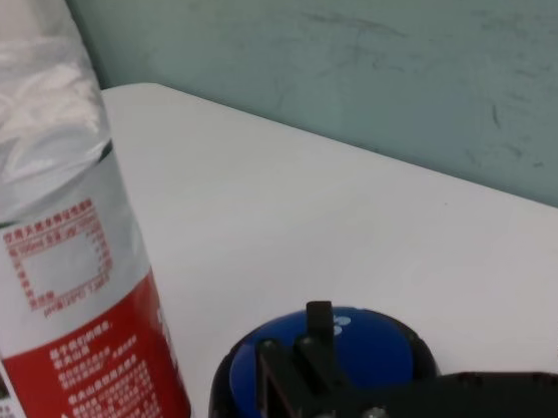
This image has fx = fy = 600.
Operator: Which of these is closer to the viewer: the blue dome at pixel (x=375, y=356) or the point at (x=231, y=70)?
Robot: The blue dome at pixel (x=375, y=356).
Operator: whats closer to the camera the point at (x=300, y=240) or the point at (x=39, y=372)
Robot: The point at (x=39, y=372).
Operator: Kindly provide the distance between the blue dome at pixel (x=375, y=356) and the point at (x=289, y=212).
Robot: 213 millimeters.
